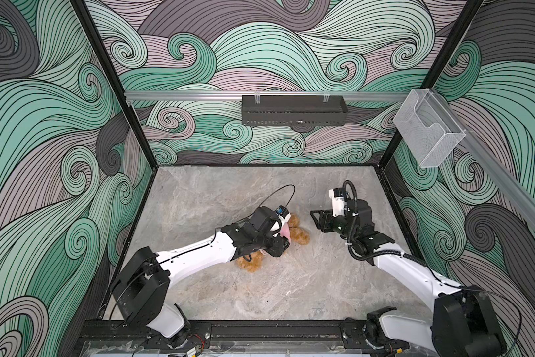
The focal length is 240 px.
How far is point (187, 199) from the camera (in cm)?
109.2
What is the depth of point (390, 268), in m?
0.560
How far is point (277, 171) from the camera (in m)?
1.204
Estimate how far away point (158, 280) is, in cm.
42.2
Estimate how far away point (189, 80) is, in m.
0.938
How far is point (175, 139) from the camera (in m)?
1.157
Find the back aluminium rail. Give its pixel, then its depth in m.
(128, 95), 0.960 m
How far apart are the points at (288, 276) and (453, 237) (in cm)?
59.0
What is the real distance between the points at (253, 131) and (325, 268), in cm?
66.6
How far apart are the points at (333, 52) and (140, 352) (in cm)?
116.9
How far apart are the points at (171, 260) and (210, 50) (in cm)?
73.6
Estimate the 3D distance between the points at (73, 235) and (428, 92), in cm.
132.0
